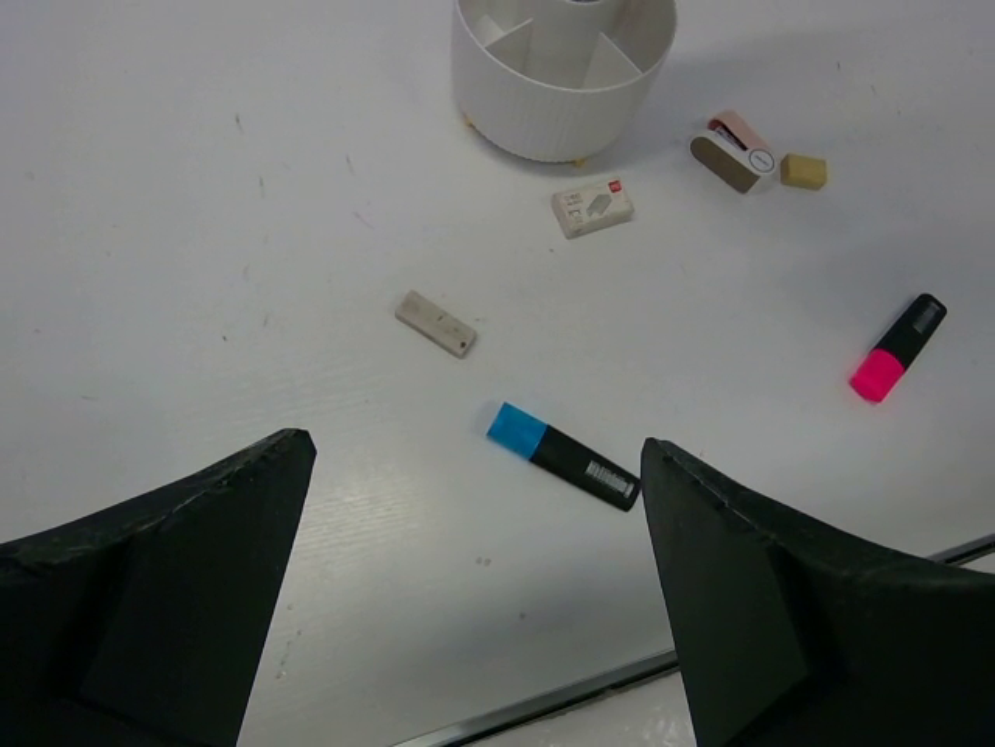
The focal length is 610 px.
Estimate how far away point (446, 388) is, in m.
0.408
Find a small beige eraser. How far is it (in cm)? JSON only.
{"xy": [432, 322], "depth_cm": 40.9}
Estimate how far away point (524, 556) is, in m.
0.384
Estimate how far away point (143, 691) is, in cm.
8.2
